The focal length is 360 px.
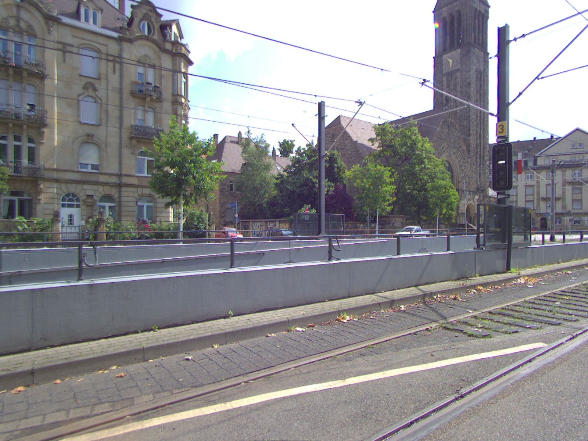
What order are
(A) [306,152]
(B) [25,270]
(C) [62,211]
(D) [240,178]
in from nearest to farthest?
(B) [25,270] → (C) [62,211] → (A) [306,152] → (D) [240,178]

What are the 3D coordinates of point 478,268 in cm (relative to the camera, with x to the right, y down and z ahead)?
(492, 123, 983)

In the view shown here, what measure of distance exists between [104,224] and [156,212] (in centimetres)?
676

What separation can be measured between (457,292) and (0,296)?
38.5ft

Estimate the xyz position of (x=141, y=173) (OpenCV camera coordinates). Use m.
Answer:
(-12.77, -3.76, 29.89)

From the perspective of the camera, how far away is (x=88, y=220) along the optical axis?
27567 mm

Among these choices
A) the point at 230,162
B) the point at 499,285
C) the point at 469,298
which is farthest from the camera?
the point at 230,162

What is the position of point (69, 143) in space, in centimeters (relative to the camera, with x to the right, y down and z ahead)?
(-1699, -558, 2683)

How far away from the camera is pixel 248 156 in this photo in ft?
171

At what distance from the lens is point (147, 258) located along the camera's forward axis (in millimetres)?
11996

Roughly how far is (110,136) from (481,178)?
63670 mm

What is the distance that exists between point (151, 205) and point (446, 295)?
28024mm

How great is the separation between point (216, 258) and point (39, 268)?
558 cm

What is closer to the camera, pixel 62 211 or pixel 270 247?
pixel 270 247

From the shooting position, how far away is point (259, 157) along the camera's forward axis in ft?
171

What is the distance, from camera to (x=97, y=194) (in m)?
28.2

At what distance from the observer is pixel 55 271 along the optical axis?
411 inches

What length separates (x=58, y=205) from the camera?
26.5 metres

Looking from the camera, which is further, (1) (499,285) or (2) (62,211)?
(2) (62,211)

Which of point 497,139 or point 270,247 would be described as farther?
point 270,247

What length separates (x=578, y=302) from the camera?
6986 millimetres

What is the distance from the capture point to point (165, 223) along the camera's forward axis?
25394mm

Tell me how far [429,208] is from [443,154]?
20.2m
